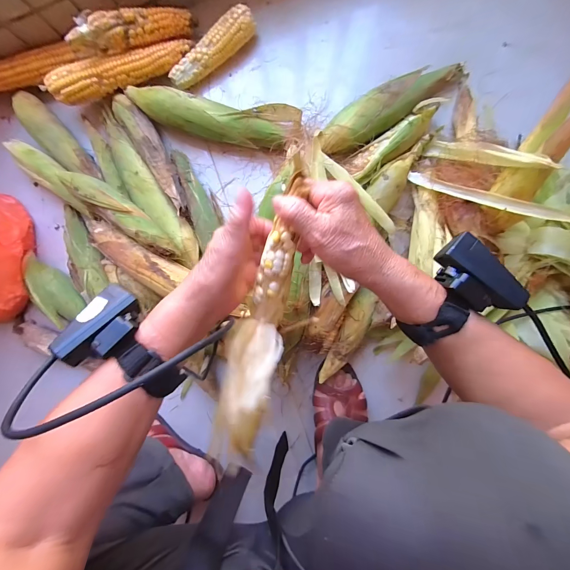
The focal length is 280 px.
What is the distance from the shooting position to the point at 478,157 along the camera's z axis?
0.36 m

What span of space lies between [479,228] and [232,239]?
1.076 ft

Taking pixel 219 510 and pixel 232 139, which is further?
pixel 232 139

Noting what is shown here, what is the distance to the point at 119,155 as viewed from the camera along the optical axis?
43.5cm

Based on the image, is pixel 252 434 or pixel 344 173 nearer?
pixel 252 434

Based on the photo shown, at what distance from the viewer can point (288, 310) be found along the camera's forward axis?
0.41 metres

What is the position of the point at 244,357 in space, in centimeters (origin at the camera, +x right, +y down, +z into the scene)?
(-4.2, 7.5, 29.1)

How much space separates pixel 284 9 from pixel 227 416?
101.5 cm

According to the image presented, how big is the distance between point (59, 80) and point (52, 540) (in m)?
0.54

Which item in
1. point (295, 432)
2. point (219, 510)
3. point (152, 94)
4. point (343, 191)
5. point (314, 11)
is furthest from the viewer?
point (314, 11)

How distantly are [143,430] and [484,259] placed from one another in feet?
1.02

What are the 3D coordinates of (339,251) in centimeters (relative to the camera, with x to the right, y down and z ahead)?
(4.4, -2.7, 22.7)

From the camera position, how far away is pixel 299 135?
42.9cm

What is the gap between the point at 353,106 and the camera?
15.83 inches

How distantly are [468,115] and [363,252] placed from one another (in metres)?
0.36

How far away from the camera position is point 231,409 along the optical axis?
0.938ft

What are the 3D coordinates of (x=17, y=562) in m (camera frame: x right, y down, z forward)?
(-0.152, 0.157, 0.159)

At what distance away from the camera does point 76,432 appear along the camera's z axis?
0.627ft

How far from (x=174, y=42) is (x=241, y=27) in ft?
0.34

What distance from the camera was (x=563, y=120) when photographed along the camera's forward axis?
0.985ft

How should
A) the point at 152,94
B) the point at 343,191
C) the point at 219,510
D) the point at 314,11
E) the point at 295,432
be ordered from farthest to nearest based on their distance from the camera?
the point at 314,11 > the point at 295,432 > the point at 152,94 > the point at 219,510 > the point at 343,191

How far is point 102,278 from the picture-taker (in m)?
0.45

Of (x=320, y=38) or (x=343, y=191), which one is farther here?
(x=320, y=38)
